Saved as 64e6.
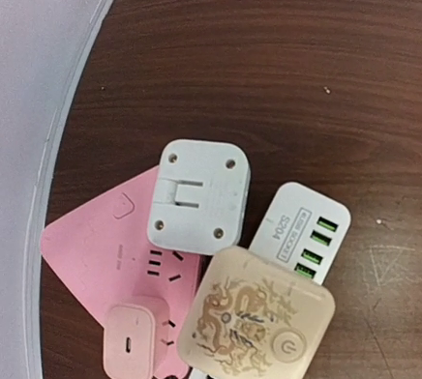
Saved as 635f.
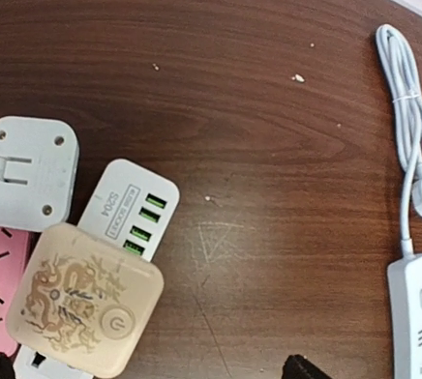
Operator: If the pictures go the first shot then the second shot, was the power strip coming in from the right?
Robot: yes
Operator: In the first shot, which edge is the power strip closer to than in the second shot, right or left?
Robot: right
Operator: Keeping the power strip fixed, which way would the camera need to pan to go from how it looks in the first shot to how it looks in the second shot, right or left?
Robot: right
